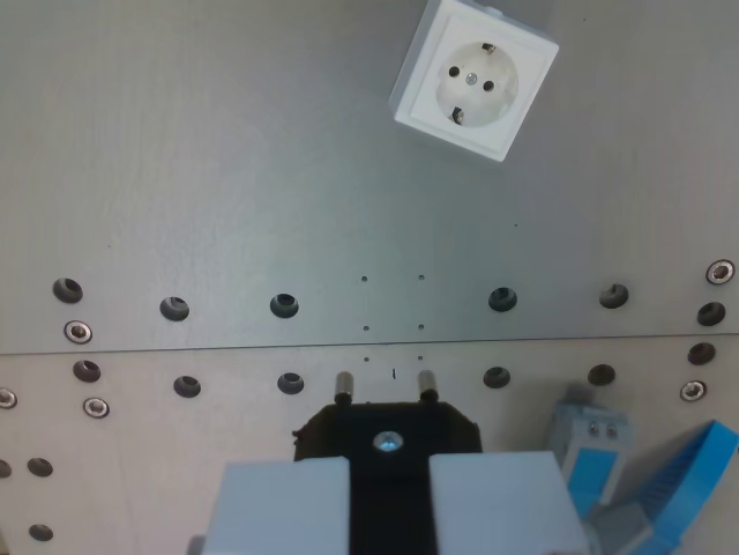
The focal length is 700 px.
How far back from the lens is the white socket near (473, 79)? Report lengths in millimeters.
352 mm.

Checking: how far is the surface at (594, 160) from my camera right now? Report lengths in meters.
0.405 m.

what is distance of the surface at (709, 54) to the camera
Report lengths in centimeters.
38.0 cm.

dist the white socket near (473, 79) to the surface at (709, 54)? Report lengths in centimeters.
13.5 cm.

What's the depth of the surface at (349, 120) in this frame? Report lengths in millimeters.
395 mm.

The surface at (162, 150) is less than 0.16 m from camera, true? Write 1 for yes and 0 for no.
0

